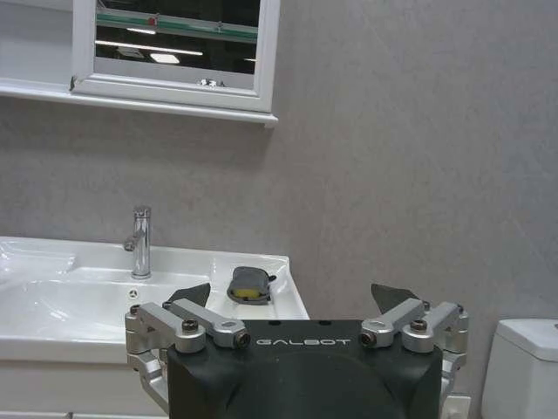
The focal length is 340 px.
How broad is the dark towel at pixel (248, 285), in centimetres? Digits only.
9.9
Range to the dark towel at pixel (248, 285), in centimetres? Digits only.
81.2
